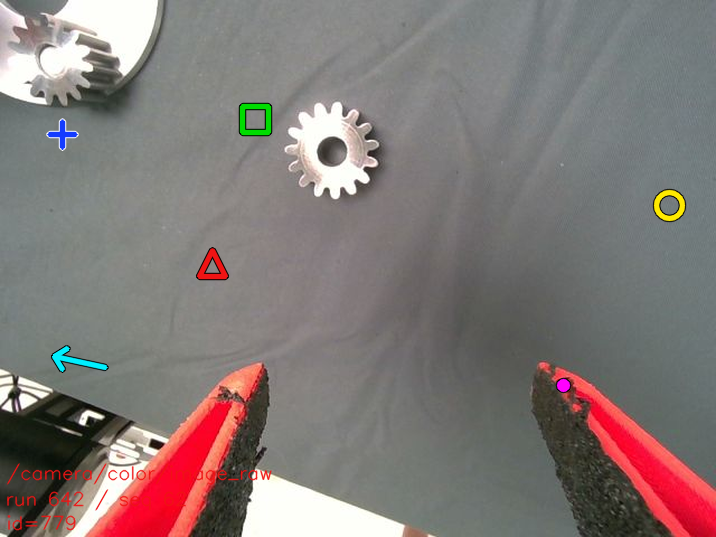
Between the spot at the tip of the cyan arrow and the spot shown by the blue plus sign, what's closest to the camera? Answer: The spot shown by the blue plus sign
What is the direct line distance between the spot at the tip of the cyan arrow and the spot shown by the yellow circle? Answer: 41.9 centimeters
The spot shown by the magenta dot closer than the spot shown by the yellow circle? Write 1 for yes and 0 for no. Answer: 1
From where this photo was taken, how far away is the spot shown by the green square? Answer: 24.8 centimeters
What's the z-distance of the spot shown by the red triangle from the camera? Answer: 27.8 centimeters
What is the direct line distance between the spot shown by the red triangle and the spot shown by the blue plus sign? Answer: 11.6 centimeters
